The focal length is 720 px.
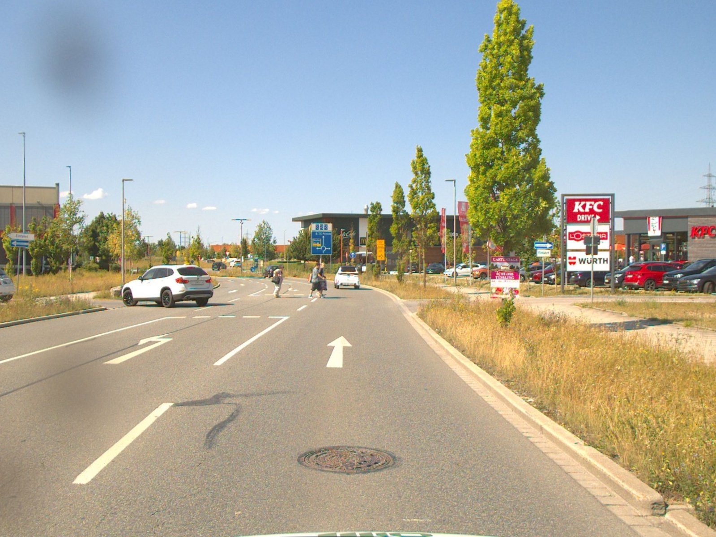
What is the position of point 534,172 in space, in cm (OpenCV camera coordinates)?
(361, -188, 1491)

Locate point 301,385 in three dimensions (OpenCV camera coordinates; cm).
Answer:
(-72, 142, 927)

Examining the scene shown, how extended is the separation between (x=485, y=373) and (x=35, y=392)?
18.7 feet

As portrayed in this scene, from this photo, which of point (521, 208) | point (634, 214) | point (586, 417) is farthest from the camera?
point (634, 214)

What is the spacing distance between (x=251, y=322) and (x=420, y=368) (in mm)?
9204

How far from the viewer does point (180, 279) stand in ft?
87.8

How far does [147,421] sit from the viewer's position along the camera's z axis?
6.94m

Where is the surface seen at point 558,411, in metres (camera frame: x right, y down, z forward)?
(1.98, 1.35, 7.20)

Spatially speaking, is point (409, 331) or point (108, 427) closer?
point (108, 427)

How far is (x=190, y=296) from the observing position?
2671 centimetres

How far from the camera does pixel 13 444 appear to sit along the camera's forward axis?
612cm

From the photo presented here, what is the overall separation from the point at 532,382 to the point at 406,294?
2520 centimetres

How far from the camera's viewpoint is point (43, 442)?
6.11m

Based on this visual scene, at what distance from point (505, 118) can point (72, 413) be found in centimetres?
1071

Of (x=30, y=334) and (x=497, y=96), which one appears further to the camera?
(x=30, y=334)

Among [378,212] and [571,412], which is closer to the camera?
[571,412]

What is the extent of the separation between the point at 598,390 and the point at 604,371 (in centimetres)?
209

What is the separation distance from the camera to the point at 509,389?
8465 mm

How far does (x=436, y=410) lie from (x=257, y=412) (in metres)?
1.89

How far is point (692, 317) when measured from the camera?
1890 centimetres

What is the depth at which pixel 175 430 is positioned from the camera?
669 cm

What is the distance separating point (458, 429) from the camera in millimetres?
6746

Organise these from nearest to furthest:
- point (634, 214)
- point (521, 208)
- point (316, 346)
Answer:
1. point (316, 346)
2. point (521, 208)
3. point (634, 214)
